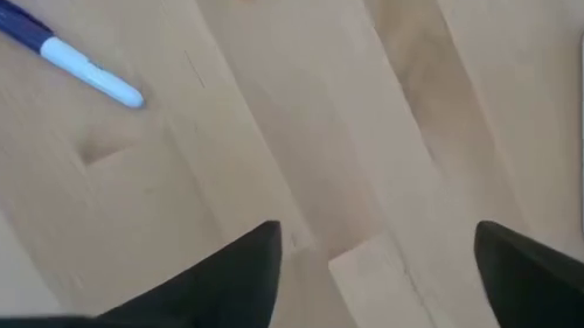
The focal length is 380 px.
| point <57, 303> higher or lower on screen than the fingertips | lower |
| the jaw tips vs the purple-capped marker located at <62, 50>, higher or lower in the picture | lower |
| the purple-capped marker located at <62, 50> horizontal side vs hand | left |
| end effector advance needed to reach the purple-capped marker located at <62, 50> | 107 mm |
